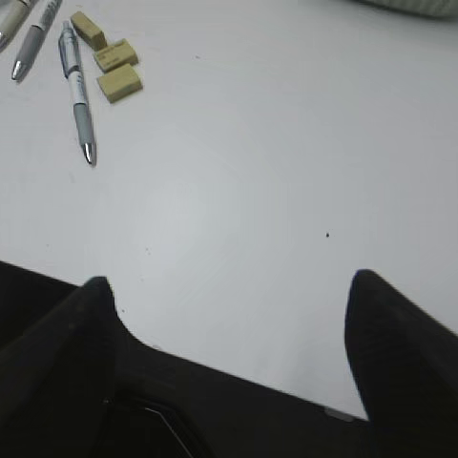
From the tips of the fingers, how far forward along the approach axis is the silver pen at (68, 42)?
333 millimeters
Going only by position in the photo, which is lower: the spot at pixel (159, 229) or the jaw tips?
the jaw tips
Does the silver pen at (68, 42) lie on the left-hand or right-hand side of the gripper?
left
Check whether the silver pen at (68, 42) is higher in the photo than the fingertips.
yes
